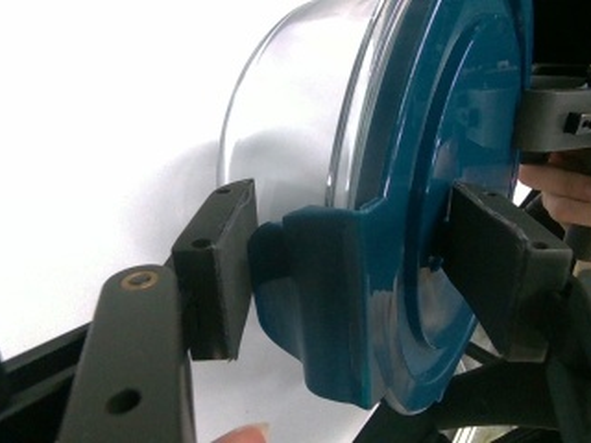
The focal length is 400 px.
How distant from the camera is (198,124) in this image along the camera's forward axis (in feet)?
0.581

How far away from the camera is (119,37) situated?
164 millimetres

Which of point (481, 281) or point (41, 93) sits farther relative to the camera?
point (41, 93)

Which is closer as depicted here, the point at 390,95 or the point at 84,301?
the point at 390,95

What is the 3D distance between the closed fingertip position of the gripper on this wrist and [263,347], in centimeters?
8.5

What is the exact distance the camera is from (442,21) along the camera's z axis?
8.8 centimetres

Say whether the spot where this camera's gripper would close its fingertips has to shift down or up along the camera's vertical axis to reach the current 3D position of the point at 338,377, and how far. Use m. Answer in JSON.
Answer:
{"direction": "down", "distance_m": 0.041}

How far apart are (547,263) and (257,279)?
66 mm

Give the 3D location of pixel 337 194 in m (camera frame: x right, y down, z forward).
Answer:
(0.010, -0.006, 0.093)

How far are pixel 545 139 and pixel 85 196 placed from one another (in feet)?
0.554

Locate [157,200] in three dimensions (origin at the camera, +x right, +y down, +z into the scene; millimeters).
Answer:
(-51, -8, 154)

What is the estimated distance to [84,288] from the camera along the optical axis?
128mm

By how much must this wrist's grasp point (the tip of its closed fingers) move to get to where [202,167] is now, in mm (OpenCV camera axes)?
(-52, -18, 65)

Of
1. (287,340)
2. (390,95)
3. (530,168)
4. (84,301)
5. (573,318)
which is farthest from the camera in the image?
(530,168)

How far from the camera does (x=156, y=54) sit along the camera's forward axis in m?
0.173

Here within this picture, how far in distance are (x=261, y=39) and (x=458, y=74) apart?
14.7cm

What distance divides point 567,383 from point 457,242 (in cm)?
4.3

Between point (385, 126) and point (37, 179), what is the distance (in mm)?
108

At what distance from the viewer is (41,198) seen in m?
0.128

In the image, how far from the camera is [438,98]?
0.305ft

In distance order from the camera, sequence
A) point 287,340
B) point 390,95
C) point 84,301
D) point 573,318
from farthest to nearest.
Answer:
point 84,301 → point 287,340 → point 390,95 → point 573,318

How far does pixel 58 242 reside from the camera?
0.128 m

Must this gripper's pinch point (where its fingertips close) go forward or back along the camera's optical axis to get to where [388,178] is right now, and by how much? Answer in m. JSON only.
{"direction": "back", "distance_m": 0.021}

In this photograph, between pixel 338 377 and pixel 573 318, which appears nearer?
pixel 573 318

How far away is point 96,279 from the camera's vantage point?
0.132m

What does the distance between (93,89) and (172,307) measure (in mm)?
115

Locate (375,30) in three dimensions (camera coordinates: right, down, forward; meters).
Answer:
(0.019, -0.044, 0.090)
